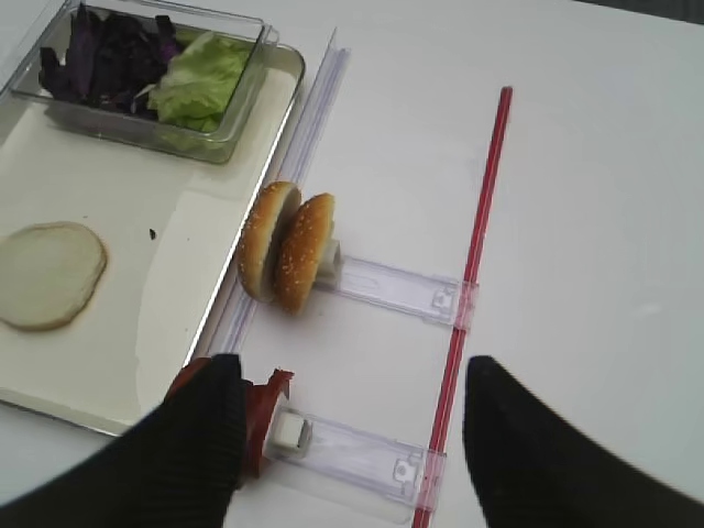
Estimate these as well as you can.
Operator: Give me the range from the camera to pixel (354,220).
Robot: About 0.45 m
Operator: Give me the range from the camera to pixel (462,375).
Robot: About 0.40 m
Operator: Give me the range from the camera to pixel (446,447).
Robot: About 0.10 m
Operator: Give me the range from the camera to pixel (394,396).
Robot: About 0.39 m
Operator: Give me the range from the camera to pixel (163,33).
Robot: About 0.51 m
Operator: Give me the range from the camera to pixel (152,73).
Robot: About 0.49 m
